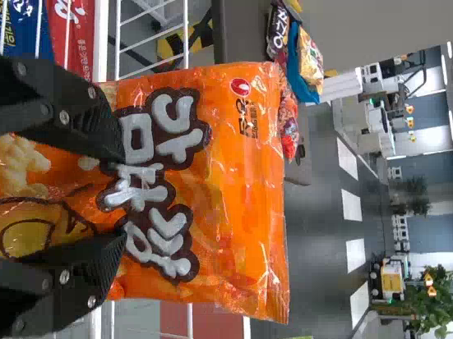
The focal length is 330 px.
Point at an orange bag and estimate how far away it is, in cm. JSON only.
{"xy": [195, 196], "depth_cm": 16.8}
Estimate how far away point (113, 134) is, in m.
0.159
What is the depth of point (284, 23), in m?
1.182
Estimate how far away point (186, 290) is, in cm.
17.7
